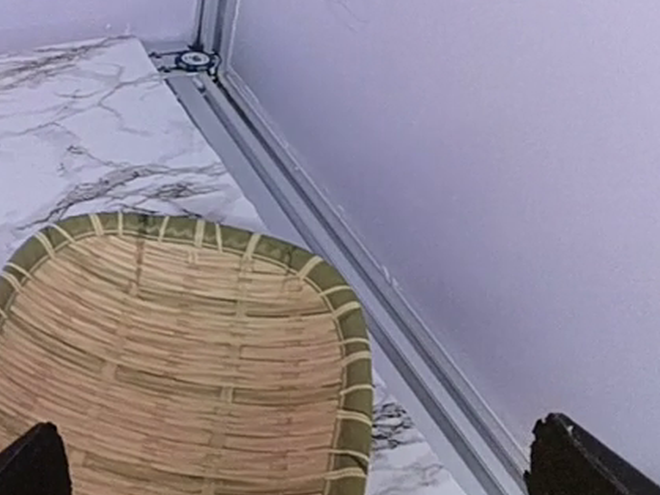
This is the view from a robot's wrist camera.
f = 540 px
how much further forward from fingertips to the tan woven tray located at (166, 398)
(Unit: centimetres)
=> 9.3 cm.
Should the TCP slide left or right to align with the tan woven tray located at (166, 398)?
=> Left.
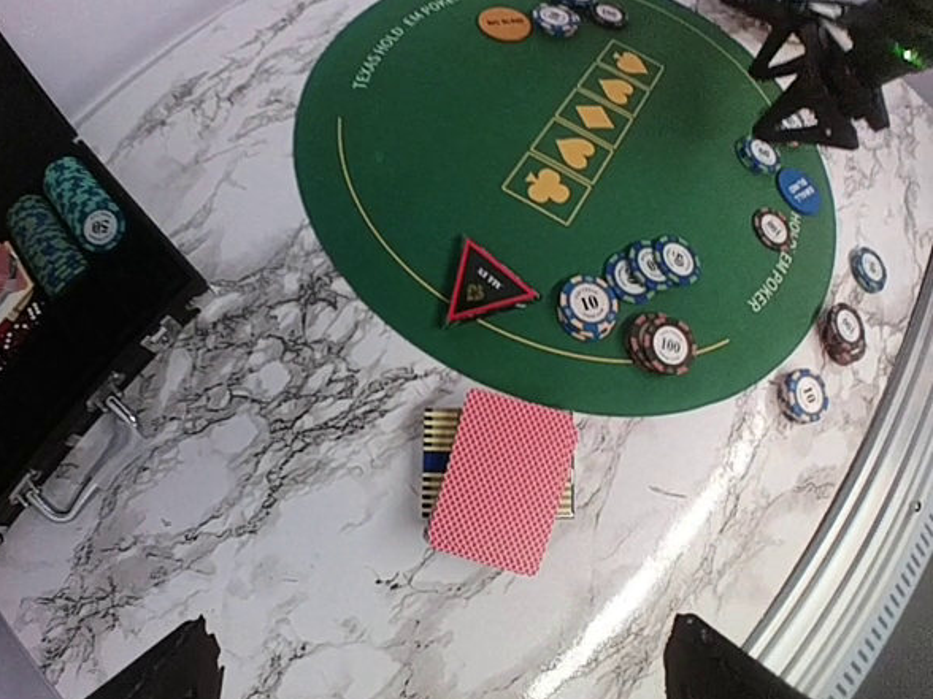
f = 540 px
how much further forward from fingertips to the cards located at (502, 479)
(Unit: centimetres)
=> 17.8 cm.
Should the TCP slide left or right to align with the cards located at (502, 479)?
=> Right.
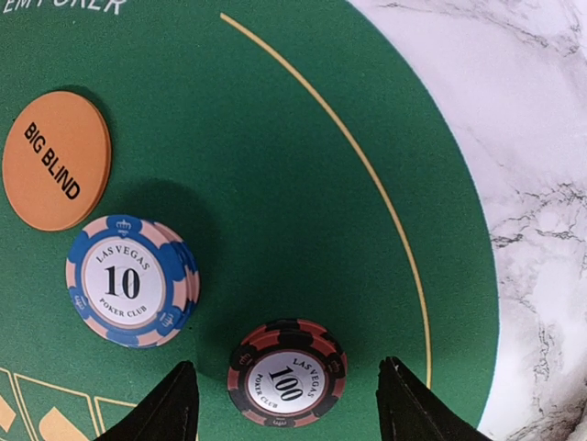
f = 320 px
how much further forward from fingertips to the orange Big Blind button located at (57, 159)
(Unit: centimetres)
=> 2.6 cm.
Should the TCP slide left or right to align with the orange Big Blind button located at (57, 159)?
=> Left.
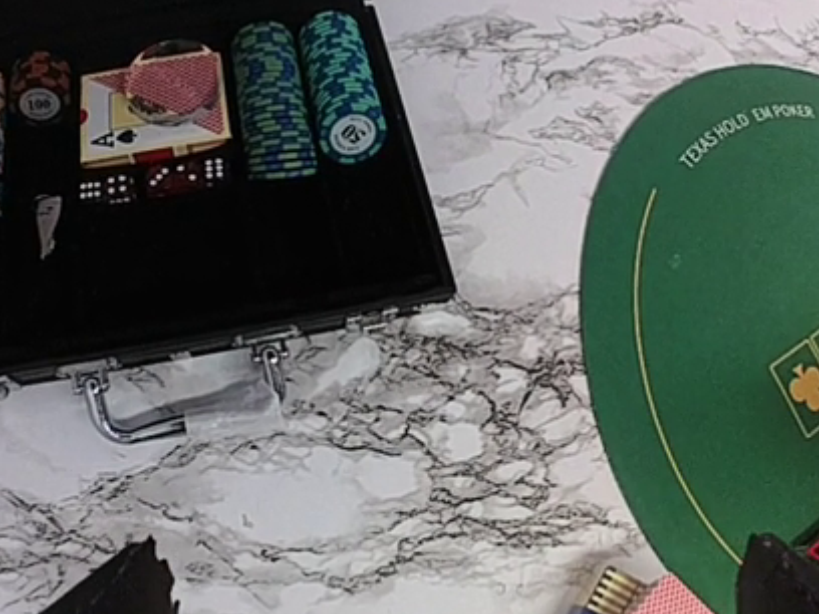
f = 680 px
how much further forward from fingertips to the open black case located at (171, 285)
(Unit: centimetres)
=> 23.8 cm.
Should the TCP slide left or right to align with the open black case located at (171, 285)?
=> Left.
